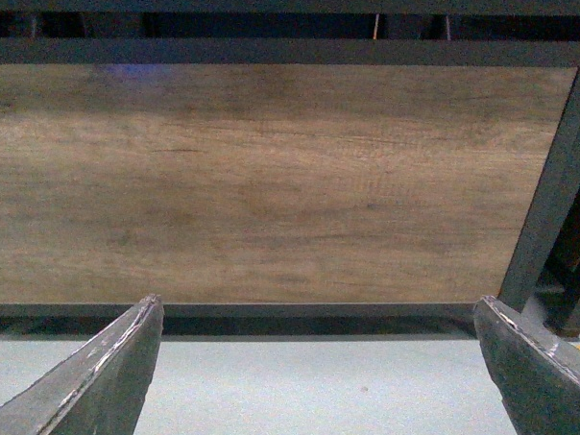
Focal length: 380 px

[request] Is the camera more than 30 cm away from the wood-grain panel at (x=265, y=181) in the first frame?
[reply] Yes
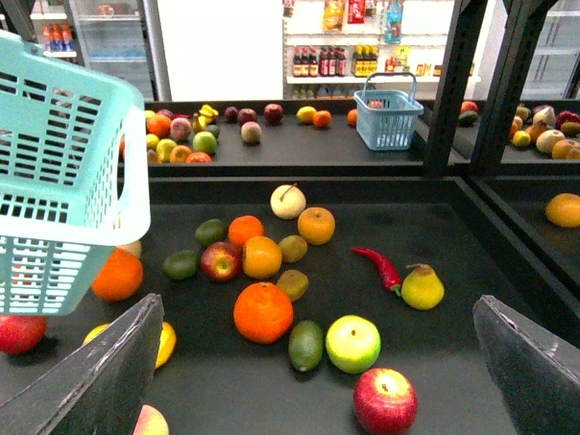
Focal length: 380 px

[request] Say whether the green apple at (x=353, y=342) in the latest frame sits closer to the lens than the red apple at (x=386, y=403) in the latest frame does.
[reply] No
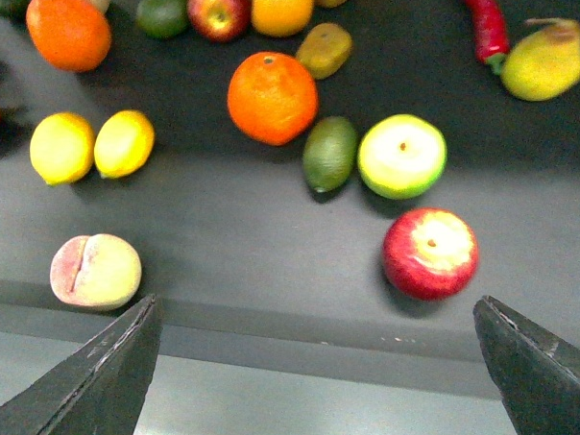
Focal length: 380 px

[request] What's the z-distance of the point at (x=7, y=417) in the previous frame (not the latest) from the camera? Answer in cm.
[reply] 5.9 cm
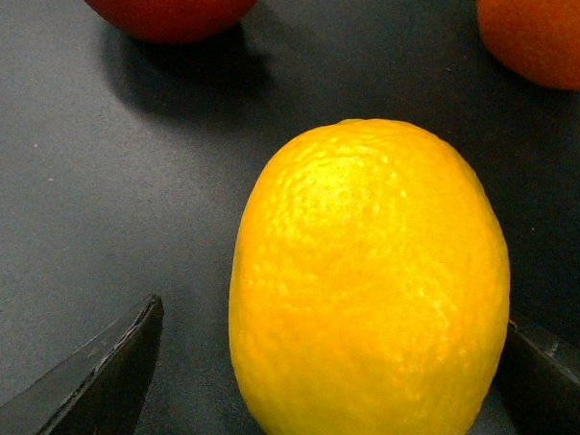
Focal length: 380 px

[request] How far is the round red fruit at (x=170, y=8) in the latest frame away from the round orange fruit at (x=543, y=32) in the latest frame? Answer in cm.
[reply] 13.6 cm
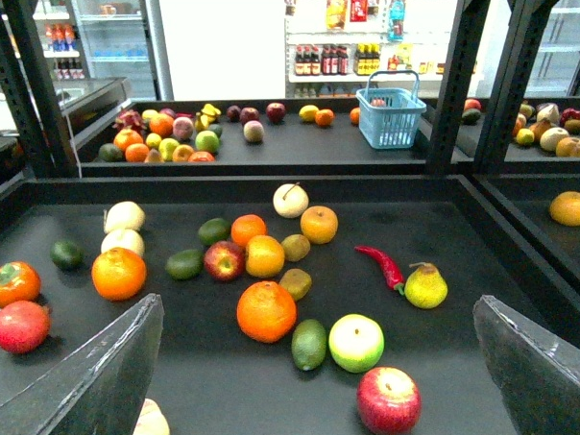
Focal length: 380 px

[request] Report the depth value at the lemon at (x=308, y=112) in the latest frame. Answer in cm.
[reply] 182.1 cm
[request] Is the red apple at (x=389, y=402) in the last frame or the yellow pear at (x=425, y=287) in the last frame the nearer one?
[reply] The red apple
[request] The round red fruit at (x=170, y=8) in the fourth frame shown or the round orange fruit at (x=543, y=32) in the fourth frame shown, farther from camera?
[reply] The round orange fruit
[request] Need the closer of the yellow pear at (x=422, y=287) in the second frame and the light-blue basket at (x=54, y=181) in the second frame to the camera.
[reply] The light-blue basket
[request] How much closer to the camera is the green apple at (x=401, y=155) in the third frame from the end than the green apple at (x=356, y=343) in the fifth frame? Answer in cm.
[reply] 18.9 cm
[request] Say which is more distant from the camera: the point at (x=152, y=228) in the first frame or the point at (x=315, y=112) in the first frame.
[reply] The point at (x=152, y=228) in the first frame
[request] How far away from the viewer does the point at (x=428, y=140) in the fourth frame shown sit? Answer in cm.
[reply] 8.1 cm
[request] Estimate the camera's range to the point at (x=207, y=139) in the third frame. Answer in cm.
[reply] 47.5 cm
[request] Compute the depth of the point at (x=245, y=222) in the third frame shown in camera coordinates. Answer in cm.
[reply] 42.9 cm
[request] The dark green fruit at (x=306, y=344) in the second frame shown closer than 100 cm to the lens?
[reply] Yes
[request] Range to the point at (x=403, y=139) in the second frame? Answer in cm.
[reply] 145.6 cm
